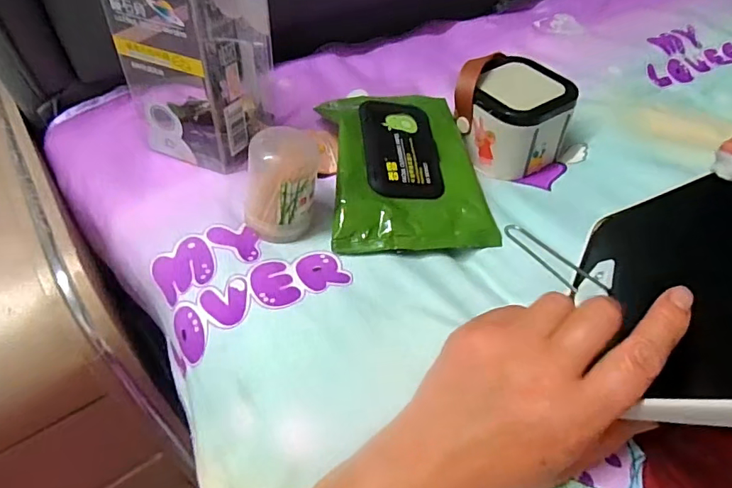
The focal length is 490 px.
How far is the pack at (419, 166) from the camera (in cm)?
39.0
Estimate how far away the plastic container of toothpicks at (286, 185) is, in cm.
32.8
